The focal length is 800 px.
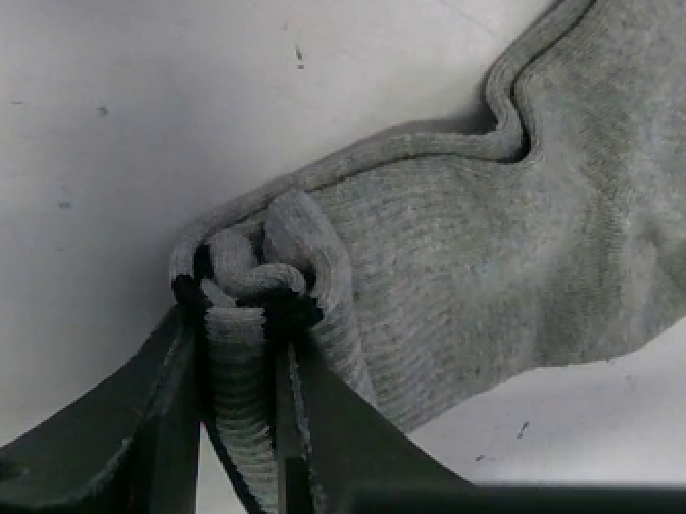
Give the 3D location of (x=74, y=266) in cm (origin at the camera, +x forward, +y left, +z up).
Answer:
(13.5, 4.7, -0.2)

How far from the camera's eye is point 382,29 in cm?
14.3

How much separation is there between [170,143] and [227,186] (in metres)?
0.01

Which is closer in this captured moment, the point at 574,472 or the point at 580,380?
the point at 580,380

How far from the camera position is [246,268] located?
144 millimetres

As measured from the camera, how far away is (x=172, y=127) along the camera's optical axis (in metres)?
0.13

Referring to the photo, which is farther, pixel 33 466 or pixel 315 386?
pixel 315 386

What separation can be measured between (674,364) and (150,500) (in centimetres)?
22.9

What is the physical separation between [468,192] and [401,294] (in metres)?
0.03

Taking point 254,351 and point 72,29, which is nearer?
point 72,29

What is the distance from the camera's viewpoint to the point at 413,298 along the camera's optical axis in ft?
0.57

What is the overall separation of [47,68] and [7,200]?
0.074 feet

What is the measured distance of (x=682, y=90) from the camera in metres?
0.19

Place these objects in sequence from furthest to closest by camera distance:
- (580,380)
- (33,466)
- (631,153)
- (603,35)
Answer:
1. (580,380)
2. (631,153)
3. (603,35)
4. (33,466)

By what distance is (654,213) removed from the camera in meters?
0.21

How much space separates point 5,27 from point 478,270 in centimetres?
11.2

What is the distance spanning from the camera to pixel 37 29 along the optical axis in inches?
4.41

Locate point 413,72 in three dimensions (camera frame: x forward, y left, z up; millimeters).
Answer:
(152, -13, 35)

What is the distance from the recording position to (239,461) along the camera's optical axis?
0.499ft

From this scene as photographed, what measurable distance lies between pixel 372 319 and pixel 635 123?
7.5cm

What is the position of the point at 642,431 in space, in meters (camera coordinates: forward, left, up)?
(0.282, -0.101, -0.059)

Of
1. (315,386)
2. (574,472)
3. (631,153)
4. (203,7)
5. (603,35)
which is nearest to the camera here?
(315,386)

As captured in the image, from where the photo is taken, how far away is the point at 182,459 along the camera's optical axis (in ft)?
0.34
